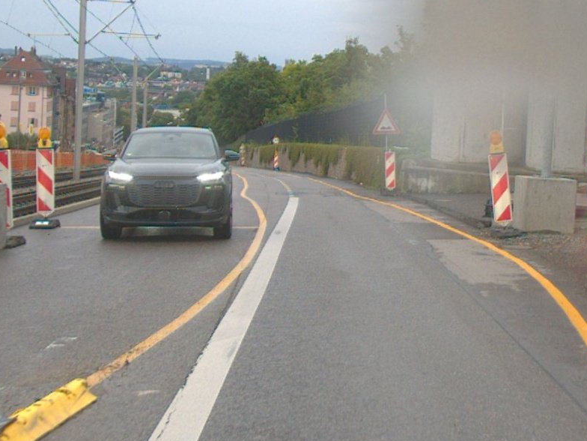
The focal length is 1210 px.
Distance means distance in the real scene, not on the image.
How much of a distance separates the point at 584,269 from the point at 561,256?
1.42m

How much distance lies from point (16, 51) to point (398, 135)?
2830 centimetres

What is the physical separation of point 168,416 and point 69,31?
44.9m

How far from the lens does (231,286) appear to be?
12.7 metres

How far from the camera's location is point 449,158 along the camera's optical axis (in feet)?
118

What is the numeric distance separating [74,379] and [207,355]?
3.49 feet

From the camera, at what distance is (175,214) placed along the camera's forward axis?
18.2m

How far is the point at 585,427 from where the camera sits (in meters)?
6.49

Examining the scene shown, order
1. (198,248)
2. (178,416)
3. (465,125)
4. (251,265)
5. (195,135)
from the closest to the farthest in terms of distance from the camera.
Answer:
(178,416) < (251,265) < (198,248) < (195,135) < (465,125)

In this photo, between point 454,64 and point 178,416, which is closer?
point 178,416

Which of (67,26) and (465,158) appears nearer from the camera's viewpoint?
(465,158)

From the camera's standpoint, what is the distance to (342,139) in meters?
67.0

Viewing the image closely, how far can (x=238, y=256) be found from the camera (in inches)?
612

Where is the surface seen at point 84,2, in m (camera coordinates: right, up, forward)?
(-8.60, 8.55, 50.19)

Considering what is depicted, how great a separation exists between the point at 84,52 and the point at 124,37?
69.3 inches

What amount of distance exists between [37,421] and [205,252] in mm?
9950

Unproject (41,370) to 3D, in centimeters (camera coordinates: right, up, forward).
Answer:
(-165, -93, 819)

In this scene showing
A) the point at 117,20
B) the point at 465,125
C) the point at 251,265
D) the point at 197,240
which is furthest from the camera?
the point at 117,20

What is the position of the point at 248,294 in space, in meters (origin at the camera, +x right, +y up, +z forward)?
(-0.43, -0.68, 11.91)

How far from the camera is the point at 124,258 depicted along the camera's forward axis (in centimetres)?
1539

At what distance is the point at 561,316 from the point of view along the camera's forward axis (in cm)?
1060

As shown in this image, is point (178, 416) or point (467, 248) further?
point (467, 248)

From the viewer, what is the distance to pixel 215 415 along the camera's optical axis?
6904mm
